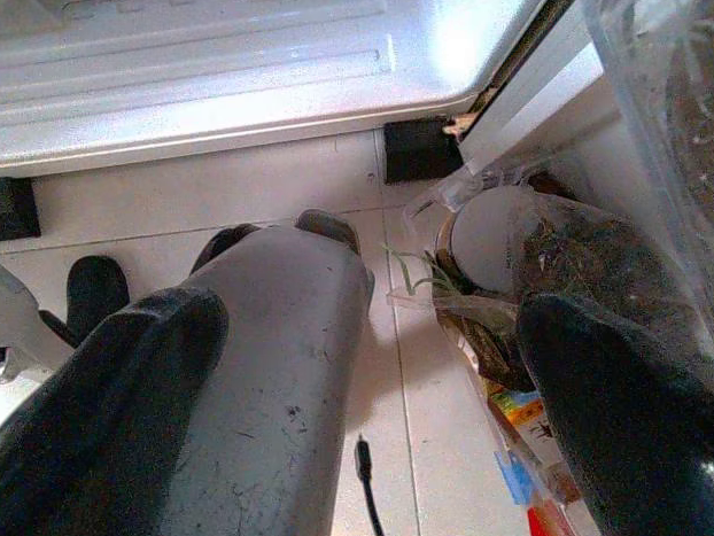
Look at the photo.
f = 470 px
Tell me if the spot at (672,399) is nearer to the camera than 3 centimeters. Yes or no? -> no
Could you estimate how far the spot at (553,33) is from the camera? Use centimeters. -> approx. 23.9 centimeters
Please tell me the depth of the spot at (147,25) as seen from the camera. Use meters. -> approx. 0.368 meters
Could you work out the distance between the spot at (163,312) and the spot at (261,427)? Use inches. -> approx. 1.4 inches
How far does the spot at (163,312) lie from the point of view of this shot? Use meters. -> approx. 0.077 meters
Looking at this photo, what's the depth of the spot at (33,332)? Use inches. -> approx. 14.7 inches
